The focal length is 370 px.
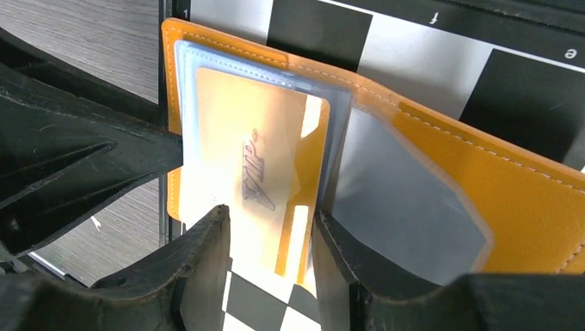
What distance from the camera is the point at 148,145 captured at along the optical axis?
0.15 metres

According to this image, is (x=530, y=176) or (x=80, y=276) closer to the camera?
(x=530, y=176)

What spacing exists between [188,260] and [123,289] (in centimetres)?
2.4

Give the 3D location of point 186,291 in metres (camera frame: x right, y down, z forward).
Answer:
(-0.023, 0.027, 0.077)

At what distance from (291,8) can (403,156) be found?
0.206 ft

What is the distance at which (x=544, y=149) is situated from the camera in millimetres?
110

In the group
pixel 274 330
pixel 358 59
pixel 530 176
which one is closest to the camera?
pixel 530 176

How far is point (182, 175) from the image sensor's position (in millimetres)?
169

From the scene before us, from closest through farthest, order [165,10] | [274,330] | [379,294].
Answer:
[379,294] → [165,10] → [274,330]

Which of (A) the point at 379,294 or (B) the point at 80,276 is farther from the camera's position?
(B) the point at 80,276

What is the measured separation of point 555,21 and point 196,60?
11.1cm

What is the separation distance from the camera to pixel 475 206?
4.36 inches

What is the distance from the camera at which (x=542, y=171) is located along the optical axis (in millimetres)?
98

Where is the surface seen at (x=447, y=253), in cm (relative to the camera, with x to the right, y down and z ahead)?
(4.8, 2.7, 11.6)

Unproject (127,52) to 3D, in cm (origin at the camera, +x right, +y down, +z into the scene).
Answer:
(-9.0, -6.2, 20.1)

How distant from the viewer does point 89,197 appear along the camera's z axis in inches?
5.78

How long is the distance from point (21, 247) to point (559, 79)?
0.592 feet

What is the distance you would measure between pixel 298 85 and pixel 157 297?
82mm

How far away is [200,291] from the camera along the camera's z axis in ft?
0.30

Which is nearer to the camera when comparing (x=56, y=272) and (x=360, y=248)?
(x=360, y=248)

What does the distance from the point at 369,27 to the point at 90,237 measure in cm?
29.3

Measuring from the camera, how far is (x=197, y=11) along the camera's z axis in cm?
14.5

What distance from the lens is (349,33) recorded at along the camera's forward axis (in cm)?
12.3
